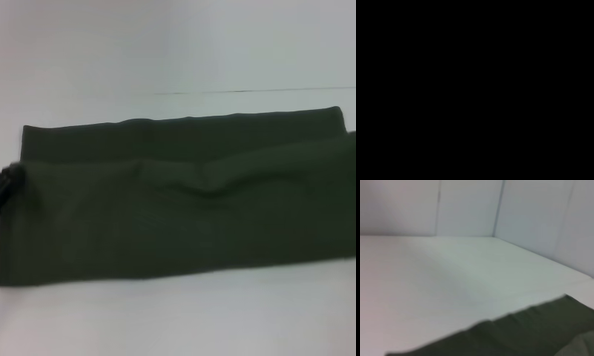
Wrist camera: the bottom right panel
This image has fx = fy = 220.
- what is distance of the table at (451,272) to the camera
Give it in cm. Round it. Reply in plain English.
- Seen from the camera, the table at (451,272) lies at a depth of 66cm.
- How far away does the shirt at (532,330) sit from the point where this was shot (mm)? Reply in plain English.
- The range from the camera to the shirt at (532,330) is 437mm.
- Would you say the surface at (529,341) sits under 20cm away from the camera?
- nope
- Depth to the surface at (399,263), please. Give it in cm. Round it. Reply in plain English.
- Relative to the camera, the surface at (399,263) sits at a depth of 65cm.
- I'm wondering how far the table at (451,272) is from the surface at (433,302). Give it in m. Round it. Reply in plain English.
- The straight-line distance between the surface at (433,302) and the table at (451,272) is 0.19m.
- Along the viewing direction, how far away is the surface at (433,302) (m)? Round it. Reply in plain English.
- From the lens, the surface at (433,302) is about 0.47m away.
